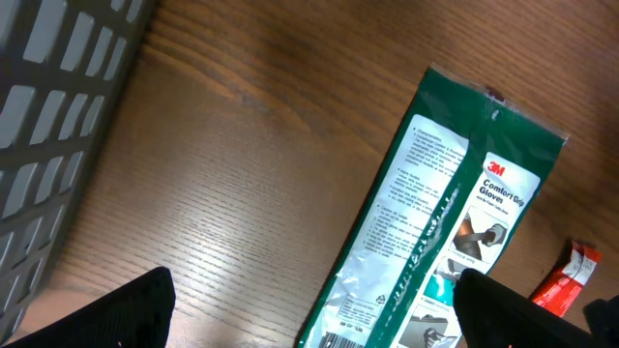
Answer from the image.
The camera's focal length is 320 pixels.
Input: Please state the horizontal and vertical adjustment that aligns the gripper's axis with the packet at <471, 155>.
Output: The gripper should go 13.0 cm to the right and 2.6 cm down.
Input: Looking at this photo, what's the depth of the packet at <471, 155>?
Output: Close to 25.5 cm.
